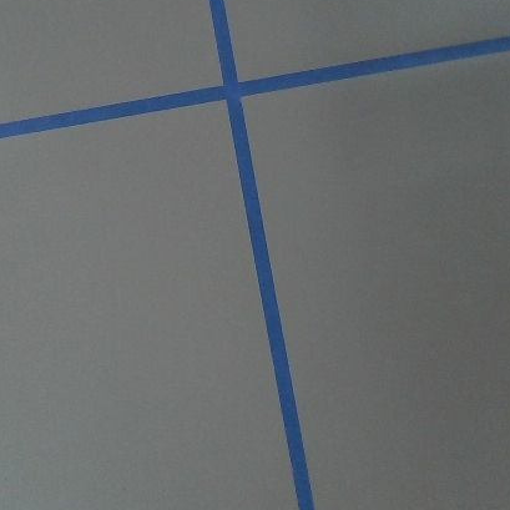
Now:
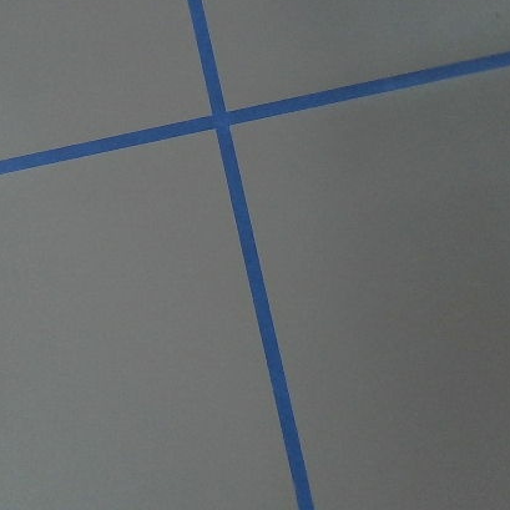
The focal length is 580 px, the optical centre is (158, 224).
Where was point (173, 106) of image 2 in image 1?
[184, 74]
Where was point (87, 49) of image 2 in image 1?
[96, 10]
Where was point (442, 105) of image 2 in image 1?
[460, 85]
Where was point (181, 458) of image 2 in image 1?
[178, 435]
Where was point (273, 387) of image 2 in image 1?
[275, 367]
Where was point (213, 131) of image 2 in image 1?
[224, 102]
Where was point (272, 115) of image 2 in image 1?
[286, 88]
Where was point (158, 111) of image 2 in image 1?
[168, 79]
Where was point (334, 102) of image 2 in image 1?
[350, 78]
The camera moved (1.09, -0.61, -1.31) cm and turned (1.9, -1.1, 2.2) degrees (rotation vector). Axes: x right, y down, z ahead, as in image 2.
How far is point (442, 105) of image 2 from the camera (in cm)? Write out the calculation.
In image 1: (460, 85)
Lens distortion: small
Corrected for the turn = (460, 85) rotated by (-1.9, 1.1, -2.2) degrees = (467, 92)
Shift in x = 467 - 442 = 25 px
Pixels from centre = 467 - 158 = 309 px
Depth = (focal length × move right - pixels from centre × move ahead) / shift = (580 × 1.09 - 309 × (-1.31)) / 25 = (632.2 - (-404.79)) / 25 = 1036.99 / 25 = 41.5 cm
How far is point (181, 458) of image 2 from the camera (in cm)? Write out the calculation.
In image 1: (178, 435)
Lens distortion: small
Corrected for the turn = (178, 435) rotated by (-1.9, 1.1, -2.2) degrees = (198, 456)
Shift in x = 198 - 181 = 17 px
Pixels from centre = 198 - 158 = 40 px
Depth = (focal length × move right - pixels from centre × move ahead) / shift = (580 × 1.09 - 40 × (-1.31)) / 17 = (632.2 - (-52.4)) / 17 = 684.6 / 17 = 40.3 cm
